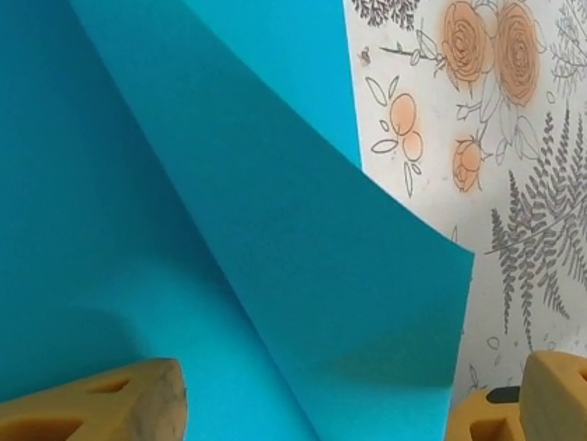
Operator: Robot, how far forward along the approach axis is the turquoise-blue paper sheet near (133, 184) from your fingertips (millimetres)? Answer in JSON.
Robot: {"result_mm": 15}
